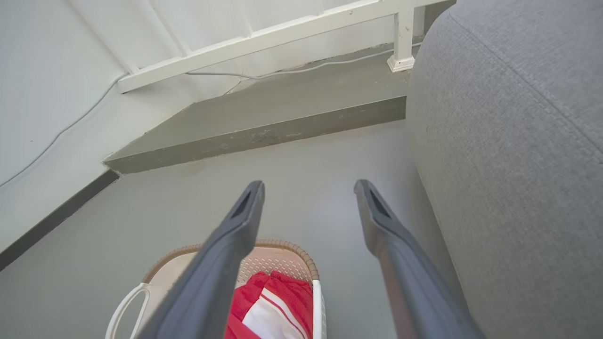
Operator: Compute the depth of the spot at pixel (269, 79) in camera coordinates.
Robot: About 32.1in
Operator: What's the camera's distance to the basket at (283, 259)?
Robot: About 13.8in
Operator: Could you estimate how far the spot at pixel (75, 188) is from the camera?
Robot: About 29.0in
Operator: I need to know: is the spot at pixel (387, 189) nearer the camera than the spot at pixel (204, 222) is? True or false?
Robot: True
